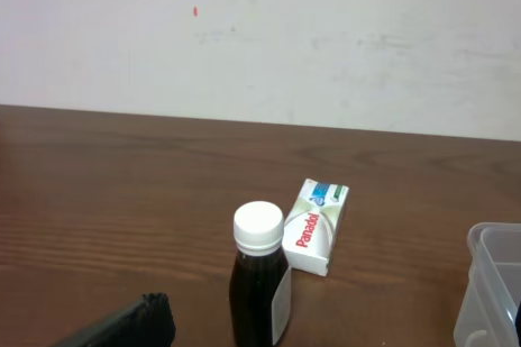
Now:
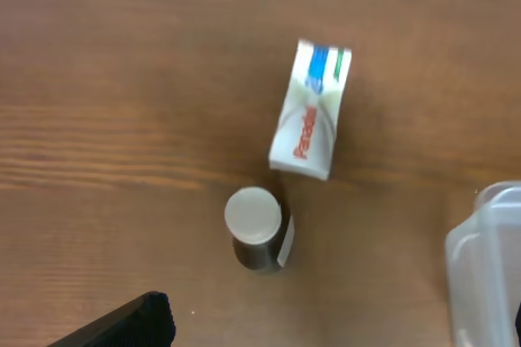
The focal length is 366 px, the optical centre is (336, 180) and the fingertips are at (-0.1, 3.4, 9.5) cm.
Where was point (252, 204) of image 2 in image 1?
[257, 209]
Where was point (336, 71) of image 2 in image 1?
[336, 194]
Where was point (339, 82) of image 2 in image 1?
[338, 201]
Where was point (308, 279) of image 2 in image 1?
out of view
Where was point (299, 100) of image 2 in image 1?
[303, 209]
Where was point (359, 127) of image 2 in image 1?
[358, 242]
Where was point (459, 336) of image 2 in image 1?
out of view
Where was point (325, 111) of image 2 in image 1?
[325, 217]
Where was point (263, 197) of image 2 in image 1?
[266, 205]
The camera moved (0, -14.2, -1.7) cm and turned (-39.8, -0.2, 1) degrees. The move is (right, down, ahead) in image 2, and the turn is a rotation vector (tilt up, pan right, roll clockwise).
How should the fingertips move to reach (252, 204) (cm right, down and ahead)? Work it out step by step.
Match in image 1: (257, 209)
Lens distortion: small
Corrected for the turn = (257, 209) rotated by (39.8, 0.2, -1) degrees = (239, -77)
Parallax in y = -77 - 204 = -281 px
Pixels from centre = -77 - 180 = -257 px
Depth = (focal length * move down - pixels from centre * move ahead) / parallax = (366 * (-14.2) - (-257) * (-1.7)) / (-281) = (-5197.2 - 436.9) / (-281) = -5634.1 / (-281) = 20.1 cm
Right of the camera = (x - centre x) * depth / focal length = (252 - 336) * 20.1 / 366 = -4.6 cm
Down from the camera = (y - centre y) * depth / focal length = (204 - 180) * 20.1 / 366 = 1.3 cm
From the fingertips = (right, down, depth) - fingertips = (-4.6, 1.3, 20.1) - (-0.1, 3.4, 9.5) = (-4.5, -2.1, 10.6) cm
Is that point where the fingertips would close? no
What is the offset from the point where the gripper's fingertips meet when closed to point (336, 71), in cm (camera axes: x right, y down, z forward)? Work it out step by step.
Match in image 1: (336, 194)
Lens distortion: small
Corrected for the turn = (336, 194) rotated by (39.8, 0.2, -1) degrees = (335, -102)
Parallax in y = -102 - 71 = -173 px
Pixels from centre = -102 - 180 = -282 px
Depth = (focal length * move down - pixels from centre * move ahead) / parallax = (366 * (-14.2) - (-282) * (-1.7)) / (-173) = (-5197.2 - 479.4) / (-173) = -5676.6 / (-173) = 32.8 cm
Right of the camera = (x - centre x) * depth / focal length = (336 - 336) * 32.8 / 366 = 0.0 cm
Down from the camera = (y - centre y) * depth / focal length = (71 - 180) * 32.8 / 366 = -9.8 cm
From the fingertips = (right, down, depth) - fingertips = (0.0, -9.8, 32.8) - (-0.1, 3.4, 9.5) = (0.1, -13.2, 23.3) cm
Is that point where the fingertips would close? no
